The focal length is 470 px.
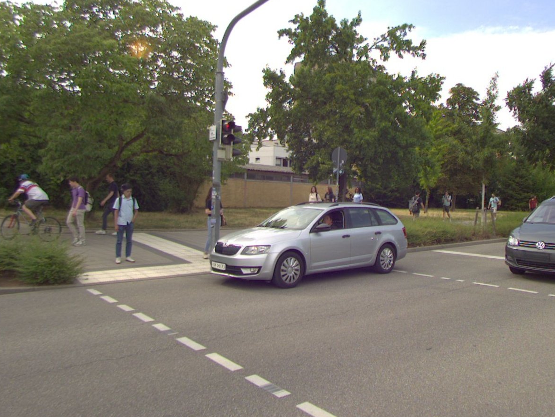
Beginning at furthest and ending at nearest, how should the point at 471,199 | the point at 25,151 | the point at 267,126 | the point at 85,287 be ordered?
the point at 471,199, the point at 267,126, the point at 25,151, the point at 85,287

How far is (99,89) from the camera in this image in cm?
1254

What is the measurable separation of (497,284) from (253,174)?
28.6 m

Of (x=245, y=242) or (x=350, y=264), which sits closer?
(x=245, y=242)

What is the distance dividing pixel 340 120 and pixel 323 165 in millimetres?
3501

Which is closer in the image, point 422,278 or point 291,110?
point 422,278

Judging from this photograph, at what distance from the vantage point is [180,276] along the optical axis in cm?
924

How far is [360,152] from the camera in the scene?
2381 cm

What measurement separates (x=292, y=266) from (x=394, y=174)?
17.1 meters

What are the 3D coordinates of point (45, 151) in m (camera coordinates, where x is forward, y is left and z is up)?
(13.22, 6.33, 1.51)

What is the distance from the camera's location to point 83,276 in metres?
8.86

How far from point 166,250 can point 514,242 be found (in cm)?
814

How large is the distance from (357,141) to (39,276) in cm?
1866

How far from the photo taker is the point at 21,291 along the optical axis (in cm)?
769

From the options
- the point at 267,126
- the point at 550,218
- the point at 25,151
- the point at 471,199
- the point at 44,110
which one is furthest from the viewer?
the point at 471,199

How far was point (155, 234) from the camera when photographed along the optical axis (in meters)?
14.8

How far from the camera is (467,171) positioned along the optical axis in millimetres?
40906

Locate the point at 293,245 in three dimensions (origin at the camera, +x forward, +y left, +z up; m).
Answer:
(8.15, -0.28, -0.62)

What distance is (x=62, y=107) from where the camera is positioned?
14045mm

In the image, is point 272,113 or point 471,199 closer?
point 272,113

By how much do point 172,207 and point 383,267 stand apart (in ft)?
53.7

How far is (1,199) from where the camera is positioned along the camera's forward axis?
2182 centimetres

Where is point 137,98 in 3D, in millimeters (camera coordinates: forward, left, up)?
(14623, 4265, 3257)
